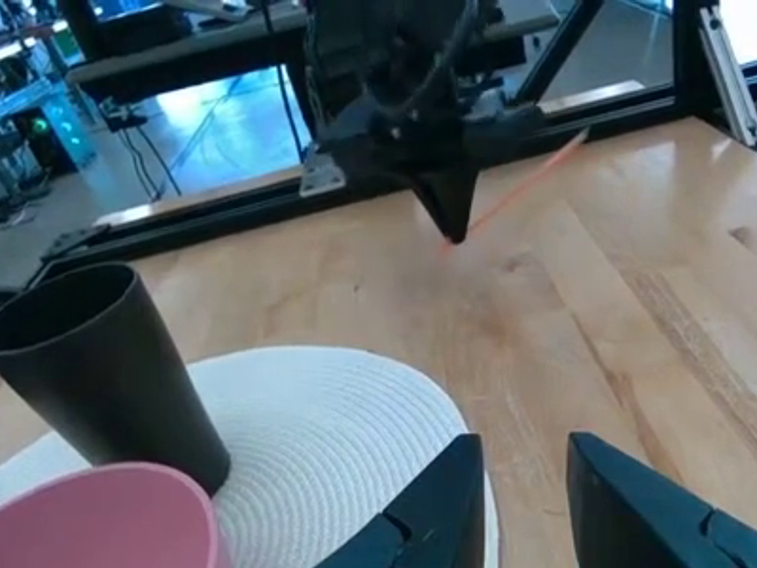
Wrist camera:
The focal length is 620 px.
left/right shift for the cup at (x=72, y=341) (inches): 7.4 left
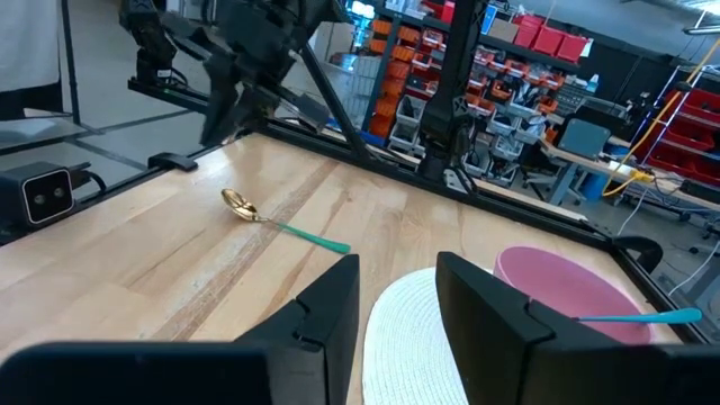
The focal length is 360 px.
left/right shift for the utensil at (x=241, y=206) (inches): 6.2 left
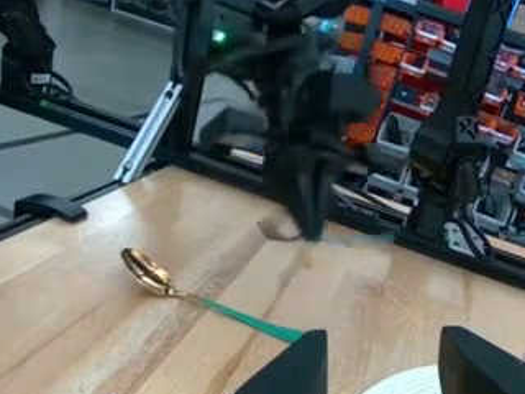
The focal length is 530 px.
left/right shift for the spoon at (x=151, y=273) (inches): 6.3 left
